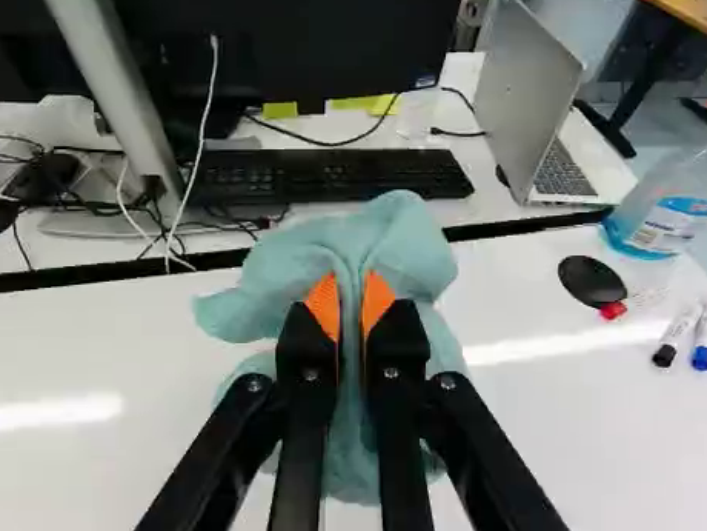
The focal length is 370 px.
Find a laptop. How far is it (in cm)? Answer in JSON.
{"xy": [520, 110], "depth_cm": 57.3}
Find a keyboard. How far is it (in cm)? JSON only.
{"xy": [232, 176], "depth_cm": 54.8}
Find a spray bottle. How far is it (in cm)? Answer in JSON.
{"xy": [683, 194], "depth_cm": 45.5}
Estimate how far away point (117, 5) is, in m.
0.369
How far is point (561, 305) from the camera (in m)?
0.475
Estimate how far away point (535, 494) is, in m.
0.091
